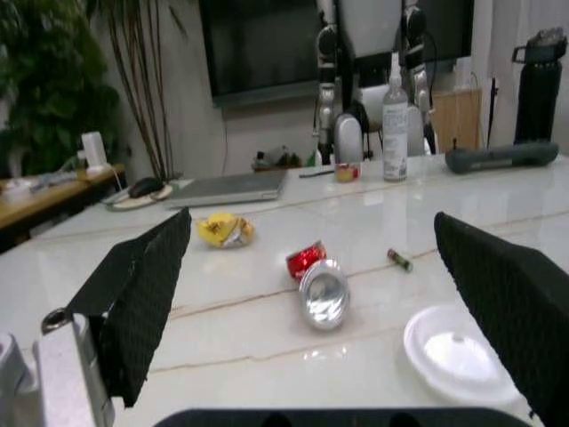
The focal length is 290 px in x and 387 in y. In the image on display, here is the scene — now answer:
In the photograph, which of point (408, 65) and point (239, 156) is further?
point (239, 156)

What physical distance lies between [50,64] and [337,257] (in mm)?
2835

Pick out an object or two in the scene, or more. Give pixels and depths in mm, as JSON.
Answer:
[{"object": "disc", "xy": [454, 351], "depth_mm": 263}, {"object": "can", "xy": [318, 281], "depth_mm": 317}]

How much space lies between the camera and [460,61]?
206.3 centimetres

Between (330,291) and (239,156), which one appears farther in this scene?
(239,156)

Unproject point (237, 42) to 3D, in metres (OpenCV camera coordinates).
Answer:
(-0.366, -1.044, 2.314)

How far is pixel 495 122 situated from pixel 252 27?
5.969ft

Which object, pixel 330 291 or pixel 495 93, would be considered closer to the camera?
pixel 330 291

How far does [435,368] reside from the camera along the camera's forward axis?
249mm

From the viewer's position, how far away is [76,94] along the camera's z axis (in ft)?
7.638

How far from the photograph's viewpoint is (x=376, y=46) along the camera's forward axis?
0.949m

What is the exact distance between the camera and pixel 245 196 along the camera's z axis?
714 millimetres

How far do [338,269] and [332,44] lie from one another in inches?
33.30

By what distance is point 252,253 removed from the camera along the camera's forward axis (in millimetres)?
495

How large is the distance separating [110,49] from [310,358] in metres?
2.909

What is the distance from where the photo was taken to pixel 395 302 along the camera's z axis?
0.346 metres

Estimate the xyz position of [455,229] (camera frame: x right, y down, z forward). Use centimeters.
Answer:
(6.5, 0.4, 10.8)

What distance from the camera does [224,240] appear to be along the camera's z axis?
0.520 metres
